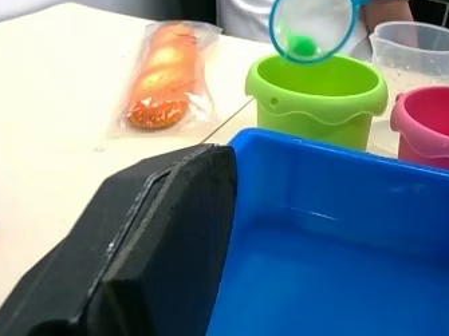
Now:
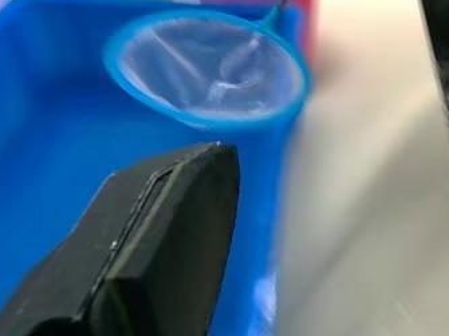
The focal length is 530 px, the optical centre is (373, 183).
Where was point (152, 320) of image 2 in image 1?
on the gripper
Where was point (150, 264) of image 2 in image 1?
on the gripper
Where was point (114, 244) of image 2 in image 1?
on the gripper
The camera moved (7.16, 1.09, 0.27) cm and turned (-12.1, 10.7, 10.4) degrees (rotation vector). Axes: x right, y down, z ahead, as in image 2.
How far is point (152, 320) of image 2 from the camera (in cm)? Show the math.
Same point in image 1: it moves with the camera, so can't triangulate
Depth by eye ≈ 6.1 cm
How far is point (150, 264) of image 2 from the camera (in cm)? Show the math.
Same point in image 1: it moves with the camera, so can't triangulate
Depth by eye ≈ 6.0 cm
